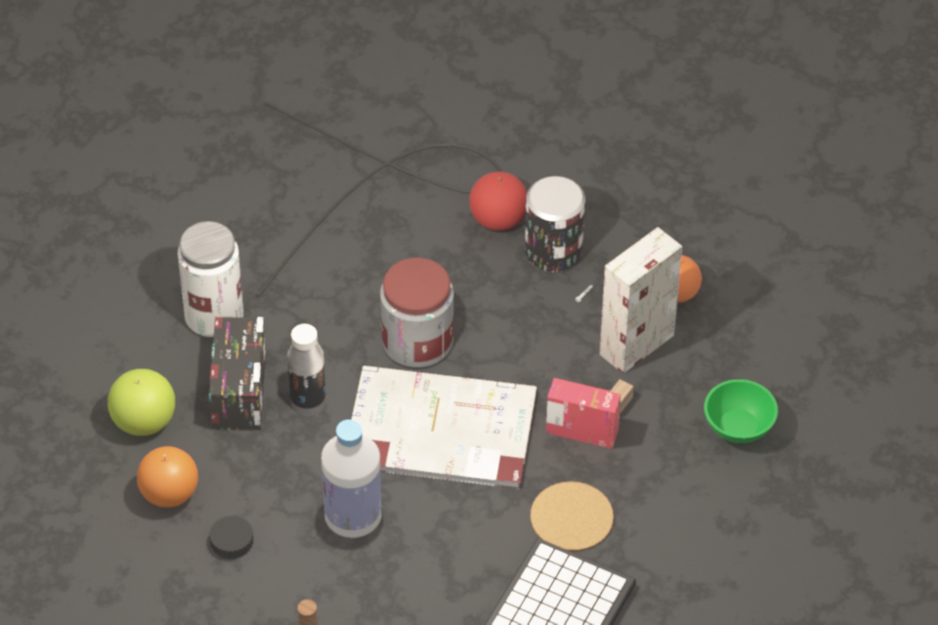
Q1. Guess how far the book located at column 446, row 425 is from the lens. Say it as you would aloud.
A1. Three hundred sixty-six centimetres

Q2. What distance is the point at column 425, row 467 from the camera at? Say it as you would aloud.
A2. Three hundred sixty-two centimetres

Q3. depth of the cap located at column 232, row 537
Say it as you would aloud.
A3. Three hundred fifty-five centimetres

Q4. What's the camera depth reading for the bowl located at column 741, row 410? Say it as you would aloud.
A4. Three hundred sixty-nine centimetres

